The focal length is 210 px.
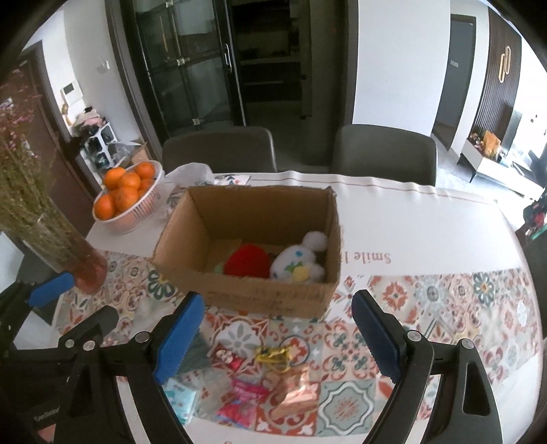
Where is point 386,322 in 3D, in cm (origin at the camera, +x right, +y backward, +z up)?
(4.8, -7.8, -3.8)

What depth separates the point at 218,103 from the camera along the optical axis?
1232mm

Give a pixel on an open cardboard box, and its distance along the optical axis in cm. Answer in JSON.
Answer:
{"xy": [260, 294], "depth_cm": 24.2}

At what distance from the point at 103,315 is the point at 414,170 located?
0.751 meters

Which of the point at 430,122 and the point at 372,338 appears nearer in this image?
the point at 372,338

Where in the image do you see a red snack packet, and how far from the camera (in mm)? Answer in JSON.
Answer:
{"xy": [227, 357], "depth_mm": 279}

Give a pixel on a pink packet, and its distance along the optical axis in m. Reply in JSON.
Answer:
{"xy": [241, 400], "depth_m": 0.231}

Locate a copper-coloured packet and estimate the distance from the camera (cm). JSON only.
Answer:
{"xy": [297, 396], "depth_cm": 22.7}

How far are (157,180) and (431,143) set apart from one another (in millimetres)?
830

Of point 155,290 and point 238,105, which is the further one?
point 238,105

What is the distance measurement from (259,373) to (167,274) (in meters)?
0.206

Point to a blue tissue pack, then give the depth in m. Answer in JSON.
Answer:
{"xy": [179, 393], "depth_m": 0.234}

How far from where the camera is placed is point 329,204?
11.82 inches

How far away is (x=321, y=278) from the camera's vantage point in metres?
0.291

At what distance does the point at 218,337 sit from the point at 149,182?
0.471 meters

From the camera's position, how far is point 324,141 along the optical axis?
1533 mm

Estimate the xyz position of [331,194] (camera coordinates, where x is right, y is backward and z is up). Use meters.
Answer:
(0.077, -0.285, 0.057)

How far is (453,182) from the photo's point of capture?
158.9 centimetres

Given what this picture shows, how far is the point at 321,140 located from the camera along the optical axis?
1.528 metres

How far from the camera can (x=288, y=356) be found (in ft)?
0.915

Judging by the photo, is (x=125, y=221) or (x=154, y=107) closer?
(x=125, y=221)

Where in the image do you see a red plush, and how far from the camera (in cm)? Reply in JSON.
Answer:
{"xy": [248, 260], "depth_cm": 33.1}

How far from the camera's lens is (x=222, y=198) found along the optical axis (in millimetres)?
328
